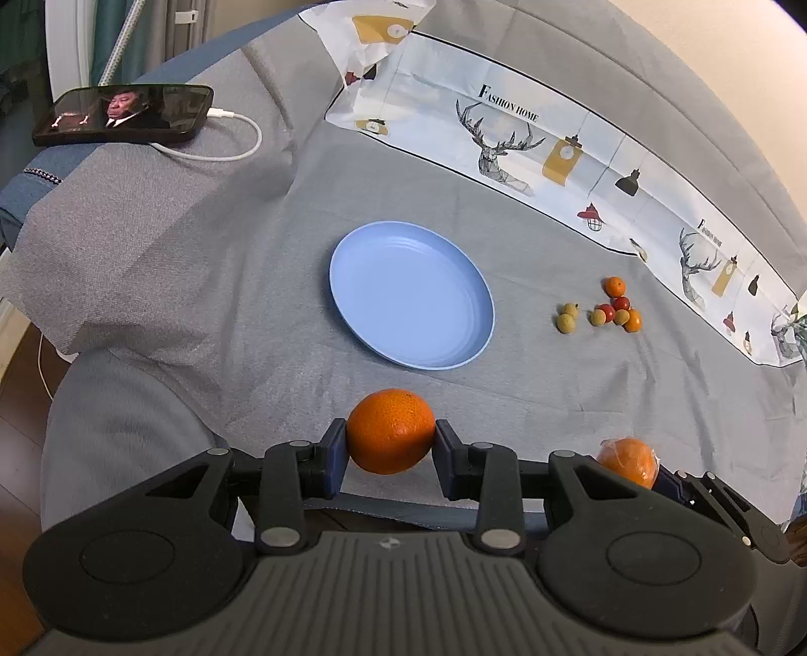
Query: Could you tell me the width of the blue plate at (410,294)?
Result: My estimate is 19.4 cm.
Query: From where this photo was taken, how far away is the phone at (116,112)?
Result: Depth: 19.7 cm.
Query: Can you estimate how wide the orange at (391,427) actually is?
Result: That'd be about 3.2 cm.
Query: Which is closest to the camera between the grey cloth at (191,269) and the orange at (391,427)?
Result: Looks like the orange.
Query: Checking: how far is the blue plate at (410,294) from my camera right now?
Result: Somewhere near 42.4 cm.
